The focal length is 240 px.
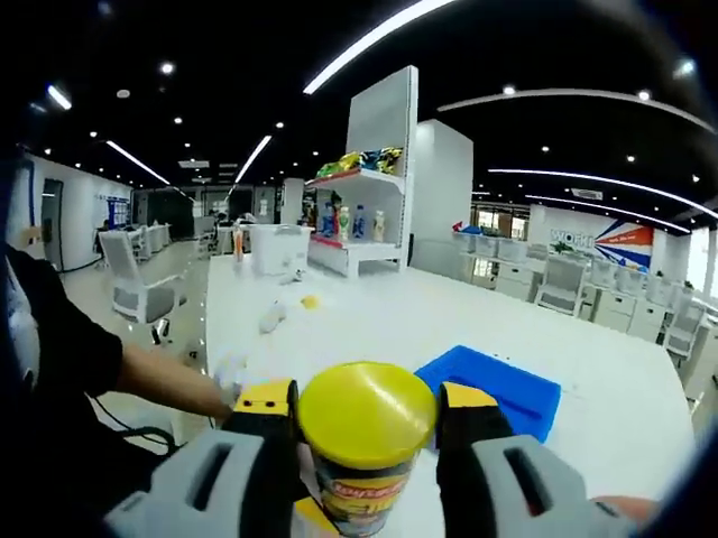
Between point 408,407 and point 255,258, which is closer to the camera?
point 408,407

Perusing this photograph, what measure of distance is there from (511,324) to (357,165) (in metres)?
1.011

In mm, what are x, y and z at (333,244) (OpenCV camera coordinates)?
(-187, -126, 1181)

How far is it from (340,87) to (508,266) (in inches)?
120.99

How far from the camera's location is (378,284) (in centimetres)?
109.1

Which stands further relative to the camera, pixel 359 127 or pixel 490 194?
pixel 490 194

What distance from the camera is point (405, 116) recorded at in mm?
1171

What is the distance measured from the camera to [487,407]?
0.238 feet

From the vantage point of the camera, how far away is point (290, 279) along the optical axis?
39.96 inches

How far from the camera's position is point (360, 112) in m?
1.521

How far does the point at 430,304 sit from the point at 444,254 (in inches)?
86.65

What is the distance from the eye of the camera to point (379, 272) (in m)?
1.309

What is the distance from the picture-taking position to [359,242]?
1.243m

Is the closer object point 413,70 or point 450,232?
point 413,70

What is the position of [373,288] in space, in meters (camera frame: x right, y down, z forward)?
(0.010, 0.081, 1.023)

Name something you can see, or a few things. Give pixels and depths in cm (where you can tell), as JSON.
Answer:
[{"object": "yellow lid", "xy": [365, 413], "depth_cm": 7.9}, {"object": "blue box", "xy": [505, 386], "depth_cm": 34.1}, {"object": "forearm", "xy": [158, 381]}]

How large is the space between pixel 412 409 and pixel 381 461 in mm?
26

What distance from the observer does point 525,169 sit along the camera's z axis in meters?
4.012
